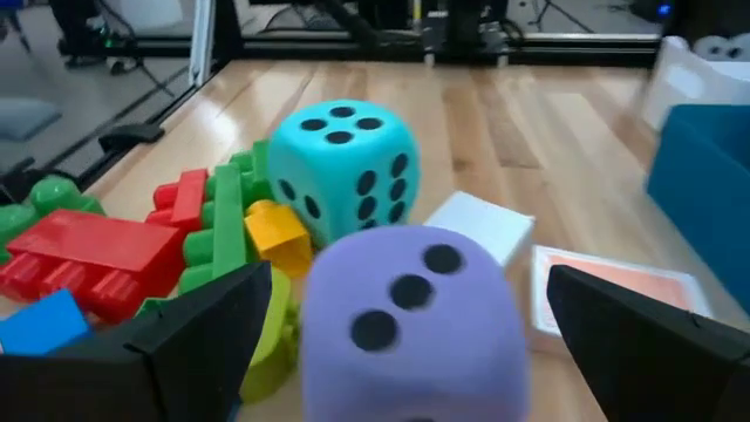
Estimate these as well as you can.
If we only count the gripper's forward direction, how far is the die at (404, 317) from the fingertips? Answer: 1.4 cm.
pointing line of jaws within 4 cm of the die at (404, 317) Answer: Yes.
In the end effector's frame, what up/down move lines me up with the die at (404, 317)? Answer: Down: 2.4 cm.
